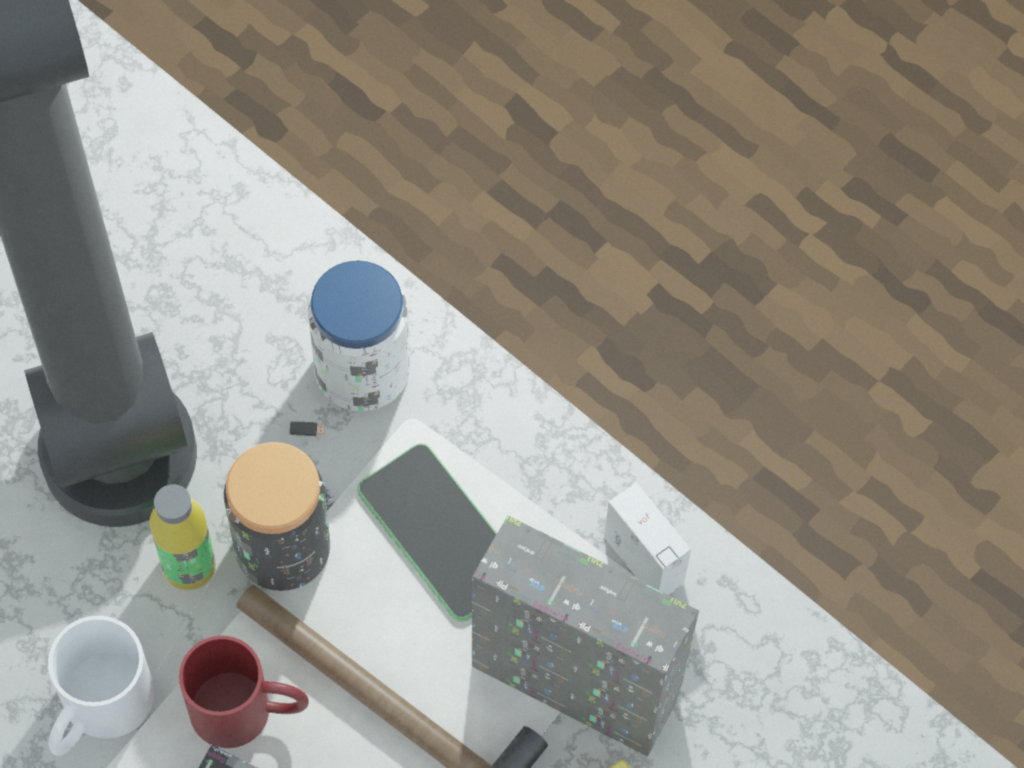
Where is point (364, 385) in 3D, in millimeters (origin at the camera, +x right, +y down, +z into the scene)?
(-128, 1, 2429)

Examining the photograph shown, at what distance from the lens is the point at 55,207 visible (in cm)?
210.6

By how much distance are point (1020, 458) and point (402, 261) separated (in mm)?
787

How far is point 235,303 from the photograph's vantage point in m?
2.528

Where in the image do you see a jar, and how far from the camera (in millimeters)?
(277,516), 2284 millimeters

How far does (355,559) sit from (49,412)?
300 millimetres

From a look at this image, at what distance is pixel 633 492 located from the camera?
2368mm

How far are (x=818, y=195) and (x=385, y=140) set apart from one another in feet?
1.791

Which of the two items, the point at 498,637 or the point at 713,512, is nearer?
the point at 498,637

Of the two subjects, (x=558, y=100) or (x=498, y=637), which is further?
(x=558, y=100)

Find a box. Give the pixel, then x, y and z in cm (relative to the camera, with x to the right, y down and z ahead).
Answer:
[646, 541], at (11.3, 13.2, 235.0)

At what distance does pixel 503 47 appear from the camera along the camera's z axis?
3.575 metres

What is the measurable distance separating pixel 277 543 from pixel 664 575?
1.073ft

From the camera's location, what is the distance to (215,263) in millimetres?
2544

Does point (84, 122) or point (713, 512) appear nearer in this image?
point (84, 122)

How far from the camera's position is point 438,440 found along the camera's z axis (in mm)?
2474

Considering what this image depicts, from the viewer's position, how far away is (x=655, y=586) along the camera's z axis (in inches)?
94.11

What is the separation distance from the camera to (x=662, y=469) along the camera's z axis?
3.344 meters

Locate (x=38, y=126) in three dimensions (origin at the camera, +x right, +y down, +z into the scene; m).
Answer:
(-0.344, -0.187, 2.038)
